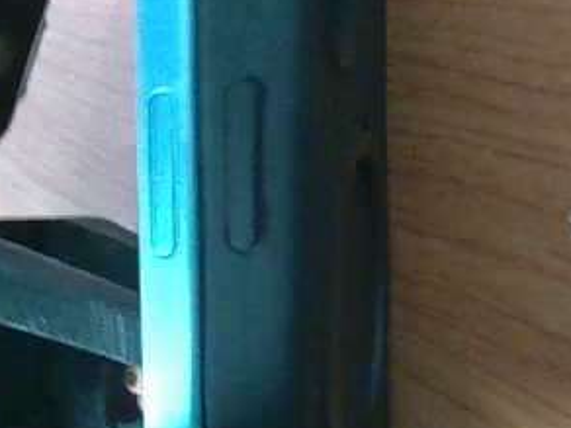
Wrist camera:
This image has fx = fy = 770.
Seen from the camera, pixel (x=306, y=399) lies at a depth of seventy-nine millimetres.
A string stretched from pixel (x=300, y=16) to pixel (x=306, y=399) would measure thirty-nine millimetres.
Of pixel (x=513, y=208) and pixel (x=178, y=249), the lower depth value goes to pixel (x=178, y=249).
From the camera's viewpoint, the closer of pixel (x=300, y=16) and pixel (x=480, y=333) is pixel (x=300, y=16).
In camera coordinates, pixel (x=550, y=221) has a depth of one hundred twenty-one millimetres.
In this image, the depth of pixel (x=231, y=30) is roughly seventy-seven millimetres.
